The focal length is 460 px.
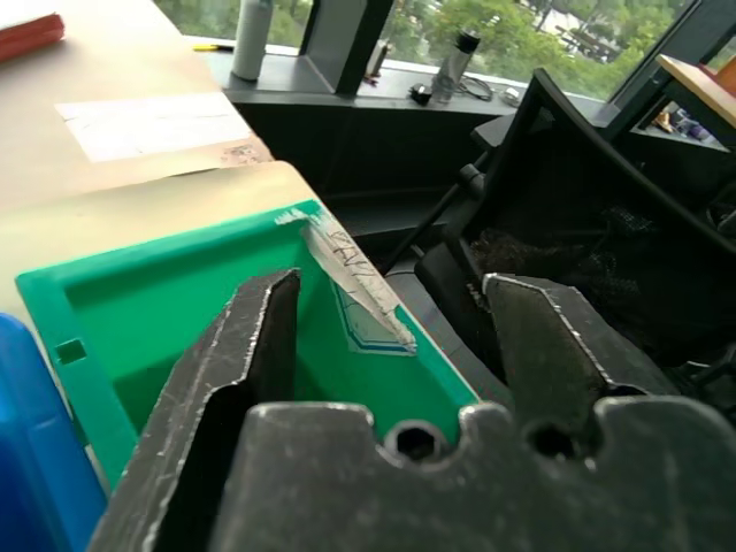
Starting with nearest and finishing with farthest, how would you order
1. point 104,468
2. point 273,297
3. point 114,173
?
point 273,297 < point 104,468 < point 114,173

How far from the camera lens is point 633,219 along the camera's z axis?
0.78 metres

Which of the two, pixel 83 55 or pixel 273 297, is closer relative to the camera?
pixel 273 297

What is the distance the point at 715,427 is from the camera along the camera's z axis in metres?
0.06

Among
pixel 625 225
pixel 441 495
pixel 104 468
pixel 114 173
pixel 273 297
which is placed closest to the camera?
pixel 441 495

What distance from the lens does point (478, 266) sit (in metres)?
0.95

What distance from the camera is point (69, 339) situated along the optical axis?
0.15 m

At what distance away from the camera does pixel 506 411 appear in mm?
62

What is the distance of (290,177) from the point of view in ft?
1.31

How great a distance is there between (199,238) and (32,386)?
0.08 meters

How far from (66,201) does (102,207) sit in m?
0.02

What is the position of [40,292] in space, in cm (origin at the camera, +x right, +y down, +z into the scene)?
(-11.1, 0.6, 15.5)

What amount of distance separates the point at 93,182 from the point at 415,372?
263mm

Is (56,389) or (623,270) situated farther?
(623,270)

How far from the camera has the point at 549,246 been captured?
86.7 centimetres

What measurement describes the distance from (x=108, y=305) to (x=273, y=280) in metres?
0.12

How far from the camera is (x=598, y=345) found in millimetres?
69

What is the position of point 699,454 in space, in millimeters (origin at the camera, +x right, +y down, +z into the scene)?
(43, 23, 57)

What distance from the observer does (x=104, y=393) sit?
0.481ft

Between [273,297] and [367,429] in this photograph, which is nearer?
[367,429]

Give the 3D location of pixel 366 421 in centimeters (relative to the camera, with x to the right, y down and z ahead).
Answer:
(0.1, 2.0, 6.2)

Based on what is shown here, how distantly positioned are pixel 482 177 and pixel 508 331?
0.90m
